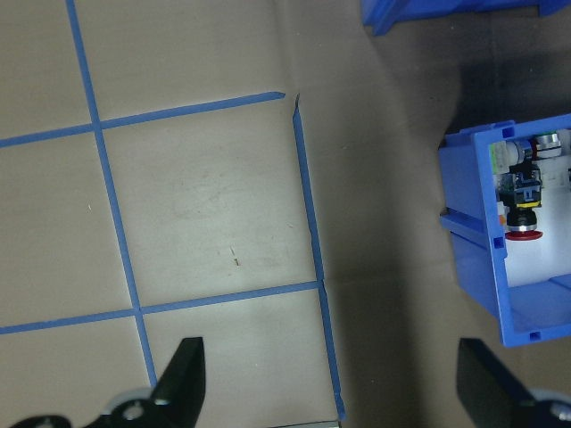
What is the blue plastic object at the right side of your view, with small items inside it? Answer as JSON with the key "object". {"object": "storage bin"}
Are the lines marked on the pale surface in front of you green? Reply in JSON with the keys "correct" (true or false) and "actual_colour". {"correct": false, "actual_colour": "blue"}
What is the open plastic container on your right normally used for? Storing small items
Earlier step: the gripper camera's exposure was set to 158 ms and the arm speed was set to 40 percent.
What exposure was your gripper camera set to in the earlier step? 158 ms
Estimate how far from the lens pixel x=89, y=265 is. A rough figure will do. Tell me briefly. Estimated at 524 mm.
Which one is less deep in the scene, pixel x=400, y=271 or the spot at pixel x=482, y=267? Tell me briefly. Closer: the spot at pixel x=482, y=267
